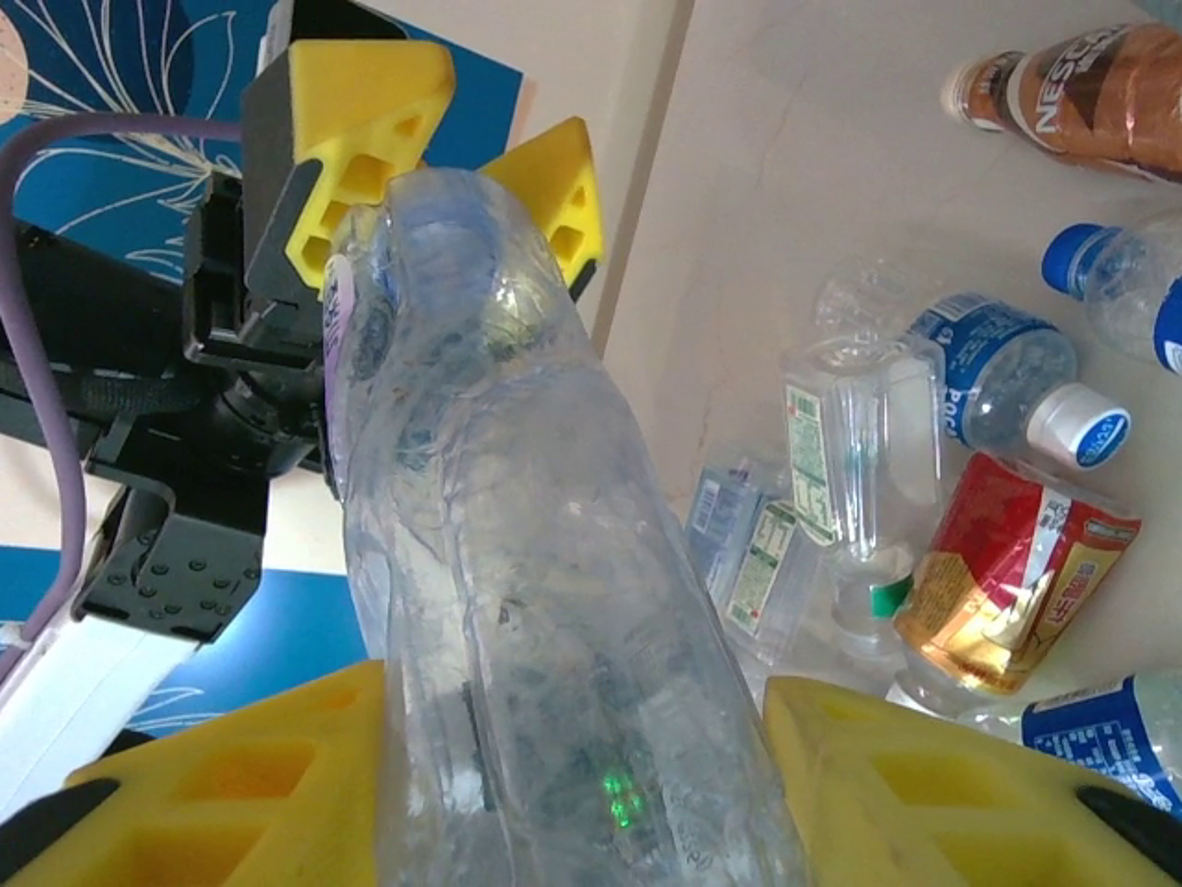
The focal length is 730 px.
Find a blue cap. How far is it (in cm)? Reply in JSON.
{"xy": [1064, 272], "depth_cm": 30.7}
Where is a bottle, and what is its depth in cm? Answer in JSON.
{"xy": [573, 743], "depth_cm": 7.6}
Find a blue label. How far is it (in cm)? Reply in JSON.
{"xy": [1094, 729], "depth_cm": 24.8}
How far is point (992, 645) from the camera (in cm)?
29.1
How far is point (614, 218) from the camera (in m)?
0.782
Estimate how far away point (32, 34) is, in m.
0.553
